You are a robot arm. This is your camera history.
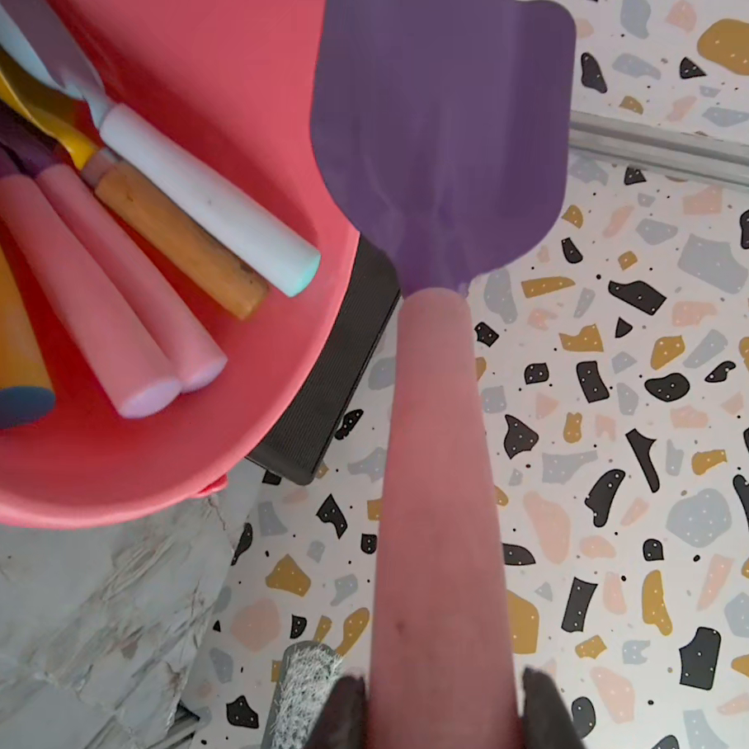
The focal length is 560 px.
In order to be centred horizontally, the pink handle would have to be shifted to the right.
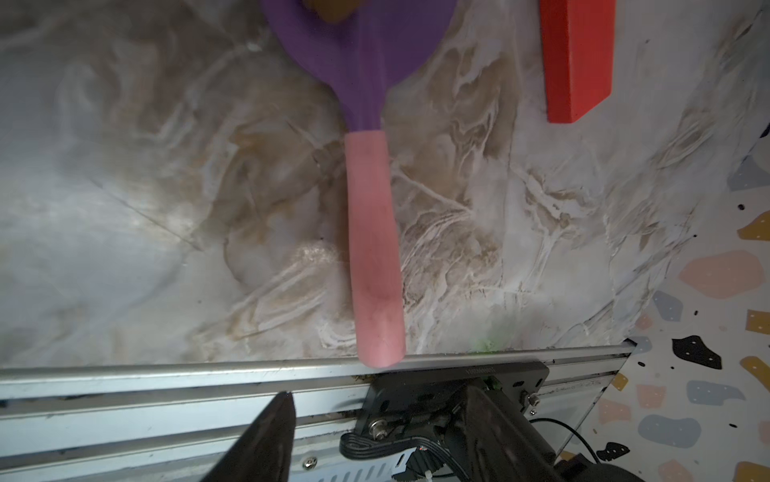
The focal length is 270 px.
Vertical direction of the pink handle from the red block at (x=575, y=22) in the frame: down
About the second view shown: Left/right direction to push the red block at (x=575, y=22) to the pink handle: left.
